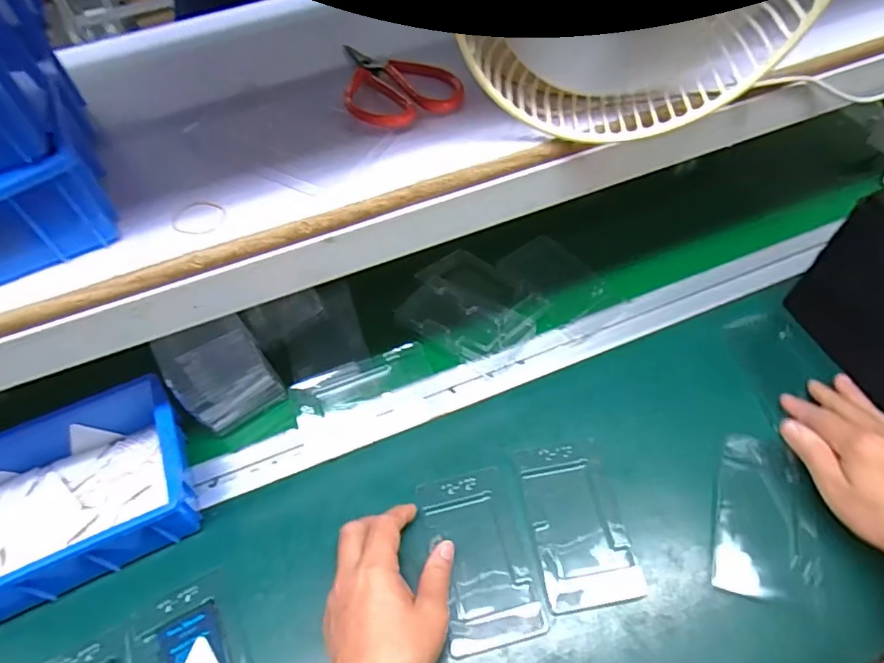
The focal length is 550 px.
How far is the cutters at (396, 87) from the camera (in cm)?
41.0
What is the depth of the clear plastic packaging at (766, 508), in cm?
43.6
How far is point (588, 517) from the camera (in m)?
0.43
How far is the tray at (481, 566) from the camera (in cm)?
42.8
